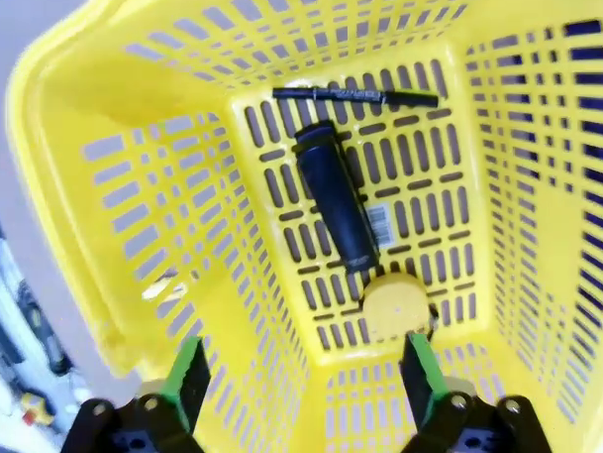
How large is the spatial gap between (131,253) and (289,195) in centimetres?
16.5

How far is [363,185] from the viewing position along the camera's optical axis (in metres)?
0.29

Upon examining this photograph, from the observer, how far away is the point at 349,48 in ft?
0.71

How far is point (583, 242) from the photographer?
154 mm

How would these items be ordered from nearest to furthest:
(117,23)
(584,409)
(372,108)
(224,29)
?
(117,23) < (224,29) < (584,409) < (372,108)

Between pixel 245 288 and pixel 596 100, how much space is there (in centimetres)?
24.4

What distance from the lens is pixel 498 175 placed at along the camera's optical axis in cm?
24.1

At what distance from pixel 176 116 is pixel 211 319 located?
4.95 inches

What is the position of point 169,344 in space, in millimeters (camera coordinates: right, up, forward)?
(-66, -59, 165)

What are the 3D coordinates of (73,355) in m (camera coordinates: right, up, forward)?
(-0.325, -0.183, 0.418)

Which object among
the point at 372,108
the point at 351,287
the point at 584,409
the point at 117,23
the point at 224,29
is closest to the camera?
the point at 117,23

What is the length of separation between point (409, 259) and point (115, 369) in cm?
25.1

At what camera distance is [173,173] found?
19.7 centimetres

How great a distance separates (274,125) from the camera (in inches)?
11.04

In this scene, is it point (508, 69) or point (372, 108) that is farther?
point (372, 108)

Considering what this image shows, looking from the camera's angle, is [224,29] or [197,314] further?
[197,314]

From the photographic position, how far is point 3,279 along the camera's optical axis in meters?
0.58

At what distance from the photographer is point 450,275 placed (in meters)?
0.31

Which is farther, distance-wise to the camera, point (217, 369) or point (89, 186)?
point (217, 369)

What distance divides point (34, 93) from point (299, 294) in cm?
27.4

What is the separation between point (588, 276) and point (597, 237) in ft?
0.09

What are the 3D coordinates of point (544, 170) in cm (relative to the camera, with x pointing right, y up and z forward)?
(14.5, 3.4, 17.9)

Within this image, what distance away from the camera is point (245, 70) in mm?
211
